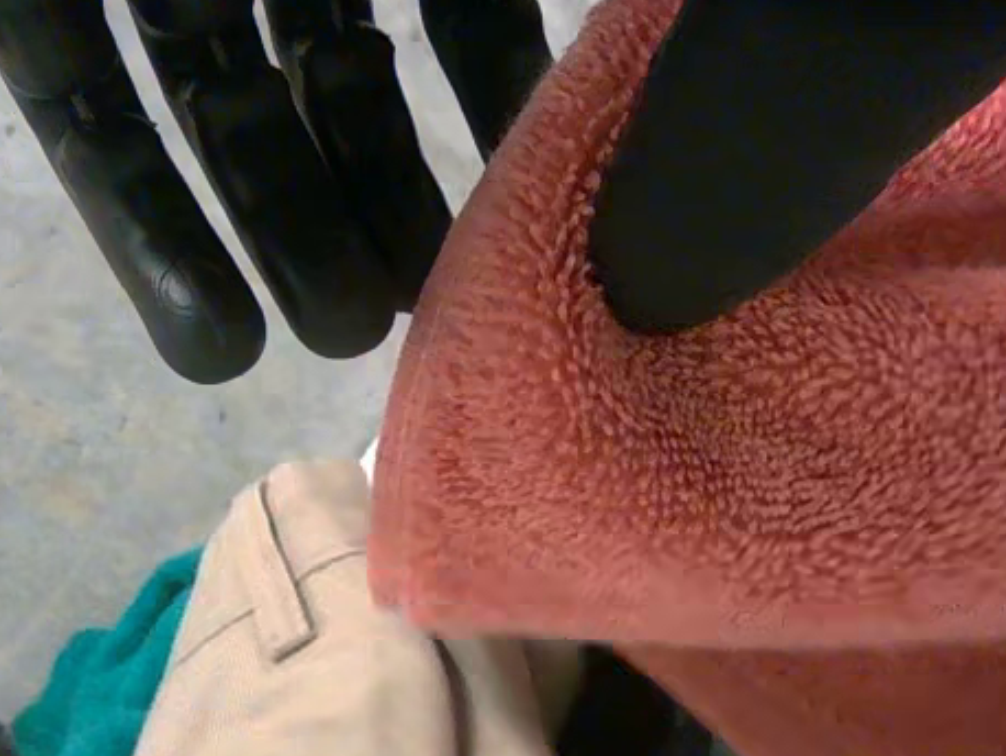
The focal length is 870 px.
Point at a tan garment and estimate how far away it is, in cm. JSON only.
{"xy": [321, 743], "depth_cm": 19.1}
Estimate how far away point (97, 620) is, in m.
0.579
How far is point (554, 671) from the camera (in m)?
0.226
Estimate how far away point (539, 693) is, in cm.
22.2
